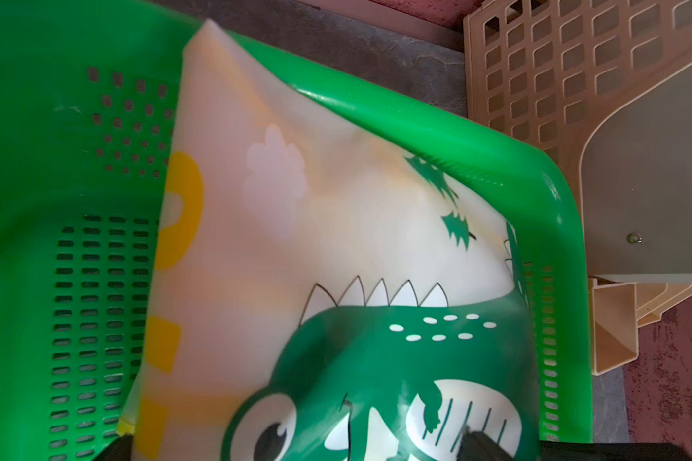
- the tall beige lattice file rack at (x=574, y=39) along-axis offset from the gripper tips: 10 inches
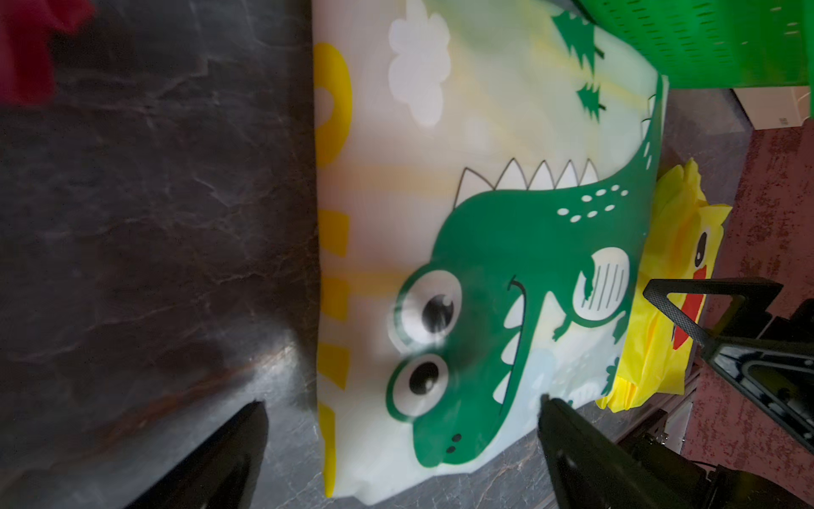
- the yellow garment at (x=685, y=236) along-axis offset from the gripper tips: 8 inches
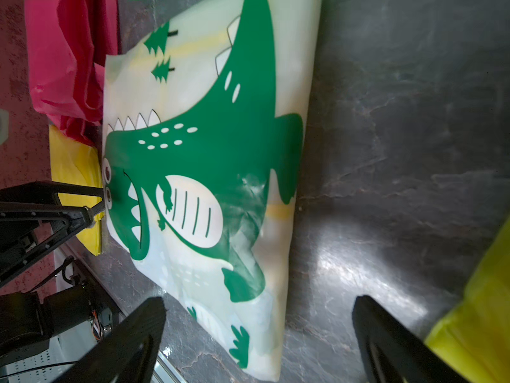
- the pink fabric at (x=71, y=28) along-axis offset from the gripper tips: 9 inches
